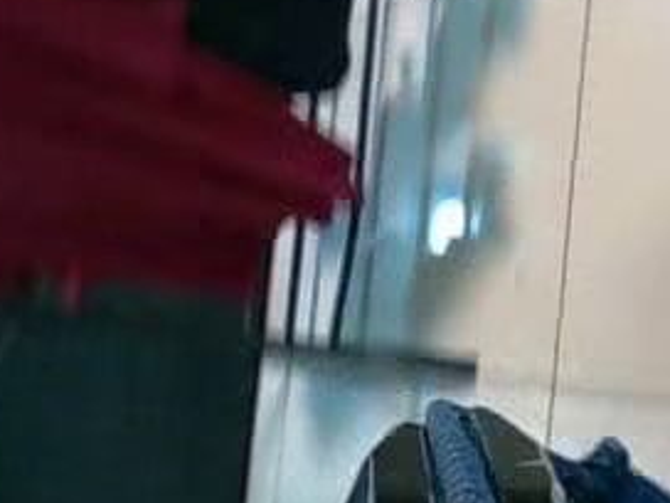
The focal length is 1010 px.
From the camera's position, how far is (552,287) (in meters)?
1.11

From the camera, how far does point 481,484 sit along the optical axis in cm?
8.4

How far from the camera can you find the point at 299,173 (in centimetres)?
116.9

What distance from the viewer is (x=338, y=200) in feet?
4.00

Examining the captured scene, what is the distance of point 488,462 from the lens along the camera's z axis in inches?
3.45

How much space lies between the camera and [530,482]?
0.280 ft

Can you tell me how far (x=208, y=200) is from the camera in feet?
3.76
